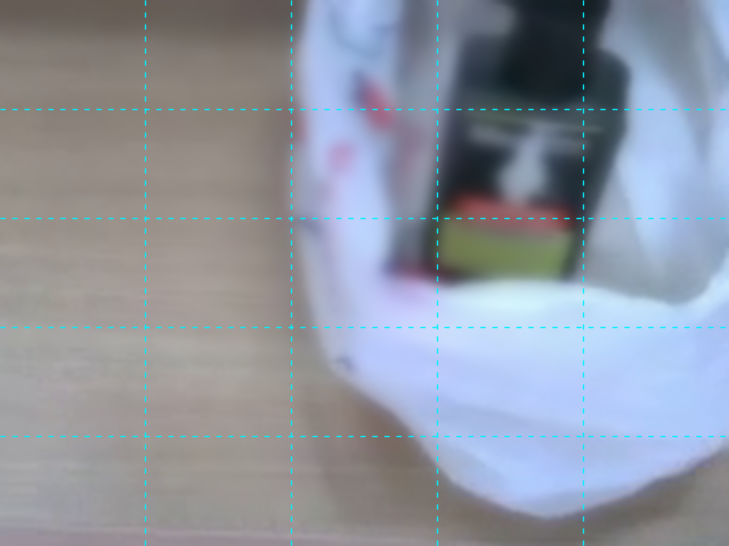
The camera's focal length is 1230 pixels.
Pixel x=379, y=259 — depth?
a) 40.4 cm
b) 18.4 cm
a) 40.4 cm

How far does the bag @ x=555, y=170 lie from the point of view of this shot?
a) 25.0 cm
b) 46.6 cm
b) 46.6 cm

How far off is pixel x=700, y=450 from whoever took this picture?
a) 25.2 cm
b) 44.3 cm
b) 44.3 cm

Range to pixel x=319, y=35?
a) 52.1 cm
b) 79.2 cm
a) 52.1 cm

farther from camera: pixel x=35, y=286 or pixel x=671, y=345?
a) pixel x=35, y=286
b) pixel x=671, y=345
a) pixel x=35, y=286

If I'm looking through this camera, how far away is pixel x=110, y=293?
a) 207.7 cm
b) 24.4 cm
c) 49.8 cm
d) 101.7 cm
c) 49.8 cm

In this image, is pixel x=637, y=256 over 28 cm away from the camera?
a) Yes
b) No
a) Yes

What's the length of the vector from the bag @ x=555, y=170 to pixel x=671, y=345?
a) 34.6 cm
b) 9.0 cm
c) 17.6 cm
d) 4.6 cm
b) 9.0 cm

